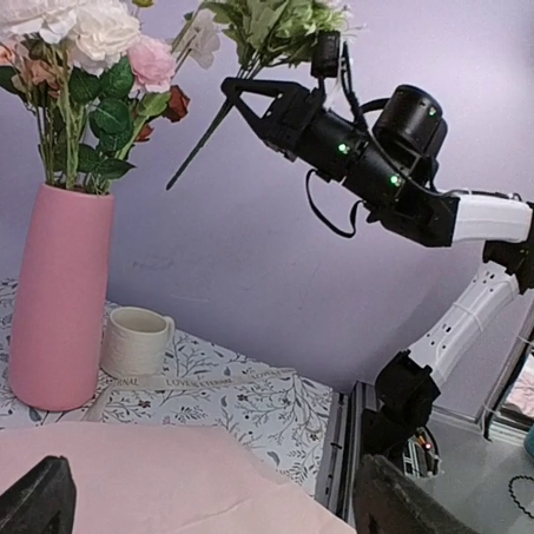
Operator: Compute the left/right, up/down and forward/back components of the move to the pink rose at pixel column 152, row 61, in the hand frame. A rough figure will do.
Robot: Roughly 6 cm left, 13 cm up and 34 cm forward.
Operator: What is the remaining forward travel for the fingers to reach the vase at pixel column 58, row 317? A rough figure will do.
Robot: Around 30 cm forward.
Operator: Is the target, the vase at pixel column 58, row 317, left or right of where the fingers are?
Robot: It's left for the vase at pixel column 58, row 317.
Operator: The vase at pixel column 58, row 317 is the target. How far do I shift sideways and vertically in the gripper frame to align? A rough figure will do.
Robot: Aligning the claw with the vase at pixel column 58, row 317 in the gripper frame takes 17 cm left and 13 cm down.
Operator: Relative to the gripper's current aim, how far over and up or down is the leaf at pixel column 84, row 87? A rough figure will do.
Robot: Shift 12 cm left and 10 cm up.
